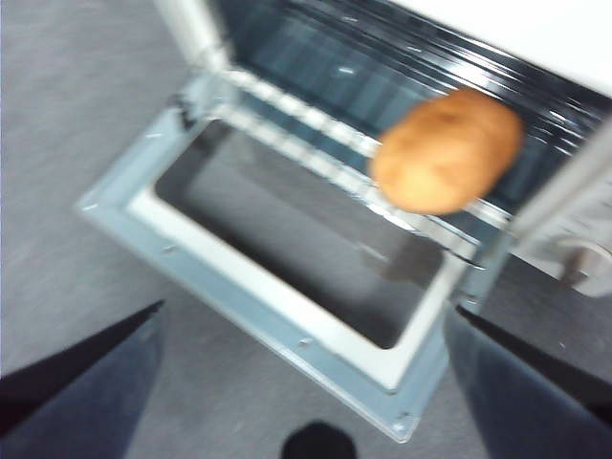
Question: Camera-to-spot at column 559, row 190 range?
Answer: 23.1 centimeters

Question: The spot at column 439, row 189 to the spot at column 559, row 190, how far?
Answer: 6.2 centimeters

Question: What's the camera's distance to the spot at column 410, row 224?
Answer: 31.1 centimeters

Question: Depth of the spot at column 413, row 351 from the viewer?
Answer: 27.8 centimeters

